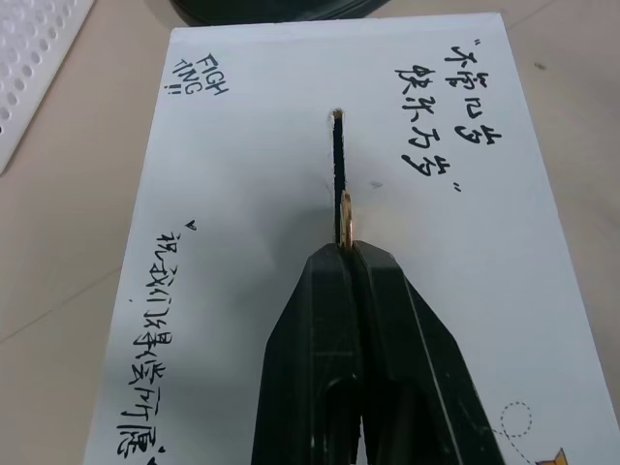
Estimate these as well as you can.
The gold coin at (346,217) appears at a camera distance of 0.095m.
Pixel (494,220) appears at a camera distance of 0.111m.
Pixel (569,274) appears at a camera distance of 0.100m.
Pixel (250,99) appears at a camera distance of 0.124m.
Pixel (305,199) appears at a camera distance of 0.111m.
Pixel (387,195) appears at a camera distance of 0.113m.
